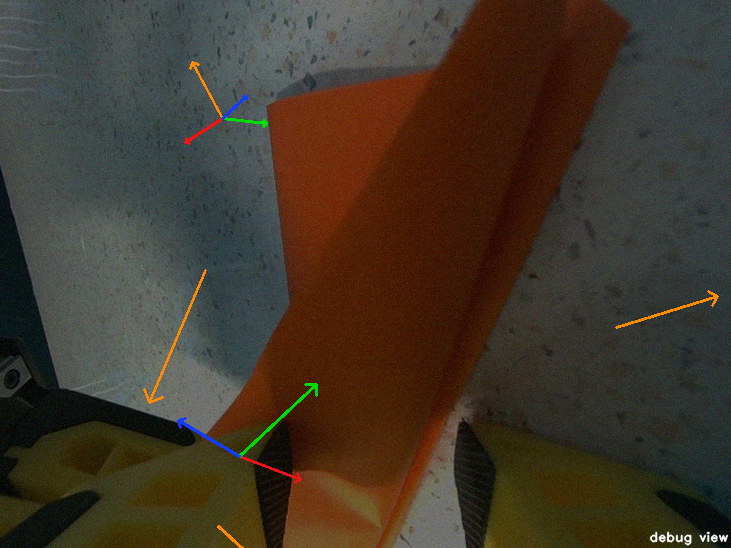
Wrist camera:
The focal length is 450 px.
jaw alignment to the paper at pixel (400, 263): 0.2 in to the right, then 1.5 in up
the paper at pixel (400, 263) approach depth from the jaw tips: 0.2 in
